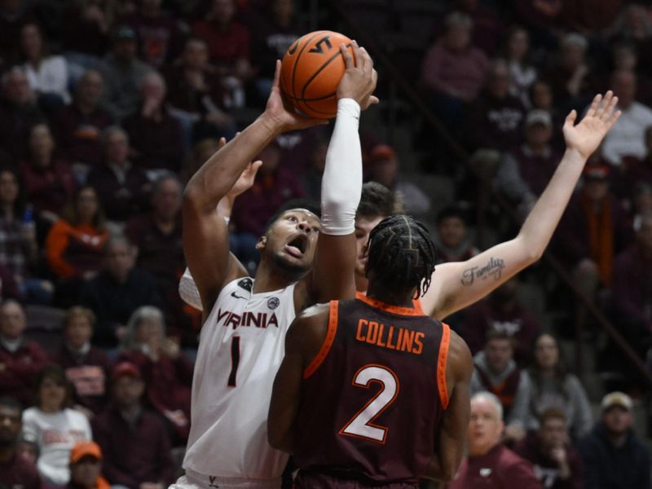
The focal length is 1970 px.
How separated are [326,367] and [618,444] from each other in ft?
32.9

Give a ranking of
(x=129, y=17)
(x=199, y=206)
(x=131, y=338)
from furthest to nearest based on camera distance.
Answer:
(x=129, y=17) → (x=131, y=338) → (x=199, y=206)

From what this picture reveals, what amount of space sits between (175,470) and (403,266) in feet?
28.6

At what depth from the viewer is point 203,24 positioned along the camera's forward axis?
20.2 metres

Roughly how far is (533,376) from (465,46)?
5.09 m

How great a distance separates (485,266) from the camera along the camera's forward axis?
768cm

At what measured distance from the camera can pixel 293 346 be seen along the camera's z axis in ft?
20.4

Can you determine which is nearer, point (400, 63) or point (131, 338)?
point (131, 338)

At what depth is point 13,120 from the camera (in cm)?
1742

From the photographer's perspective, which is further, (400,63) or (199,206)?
(400,63)

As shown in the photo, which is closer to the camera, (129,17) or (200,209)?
(200,209)

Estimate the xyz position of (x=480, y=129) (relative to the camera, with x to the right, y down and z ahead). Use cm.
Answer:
(155, -115, 1984)

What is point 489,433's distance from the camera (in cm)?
1220

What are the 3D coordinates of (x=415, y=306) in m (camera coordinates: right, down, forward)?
(0.30, 0.21, 6.69)

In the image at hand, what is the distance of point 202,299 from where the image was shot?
7312mm

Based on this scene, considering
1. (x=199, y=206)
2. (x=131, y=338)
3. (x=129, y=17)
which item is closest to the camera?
(x=199, y=206)

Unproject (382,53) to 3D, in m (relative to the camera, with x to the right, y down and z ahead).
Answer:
(0.55, -1.86, 19.25)

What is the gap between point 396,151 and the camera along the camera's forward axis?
20.4 m

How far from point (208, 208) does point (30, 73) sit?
455 inches

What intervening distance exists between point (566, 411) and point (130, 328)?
3804 mm

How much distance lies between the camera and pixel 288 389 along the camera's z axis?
246 inches

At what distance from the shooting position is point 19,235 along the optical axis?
1618cm

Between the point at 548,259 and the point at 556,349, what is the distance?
1446 mm
